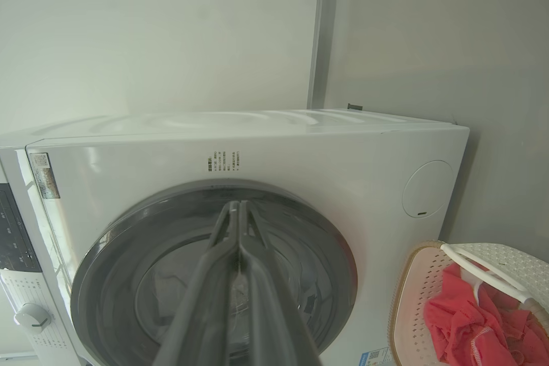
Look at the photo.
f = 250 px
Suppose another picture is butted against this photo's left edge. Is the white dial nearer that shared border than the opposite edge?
yes
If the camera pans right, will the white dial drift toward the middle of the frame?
no
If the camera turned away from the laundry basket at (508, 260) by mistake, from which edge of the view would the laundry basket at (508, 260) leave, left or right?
right
